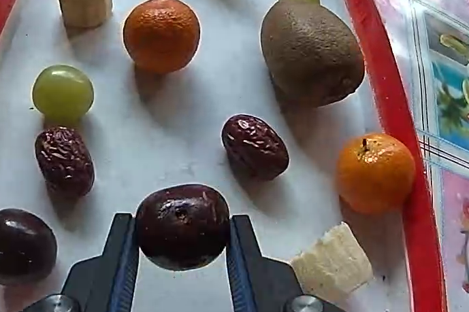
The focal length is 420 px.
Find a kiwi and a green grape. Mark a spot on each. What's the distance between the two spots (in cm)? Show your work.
Kiwi: pixel (313, 56), depth ≈ 18.3 cm
Green grape: pixel (63, 92), depth ≈ 16.7 cm
Gap across the image ≈ 10.9 cm
Depth gap = 18.3 − 16.7 = 1.6 cm
Straight-line distance = √(gap across the image² + depth gap²) = √(10.9² + 1.6²) = 11.0 cm
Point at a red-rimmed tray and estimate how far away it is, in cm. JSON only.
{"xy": [146, 129], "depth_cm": 18.5}
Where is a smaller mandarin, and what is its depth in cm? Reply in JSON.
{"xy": [377, 169], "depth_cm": 16.2}
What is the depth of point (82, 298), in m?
0.08
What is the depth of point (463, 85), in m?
0.26
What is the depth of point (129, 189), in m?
0.17
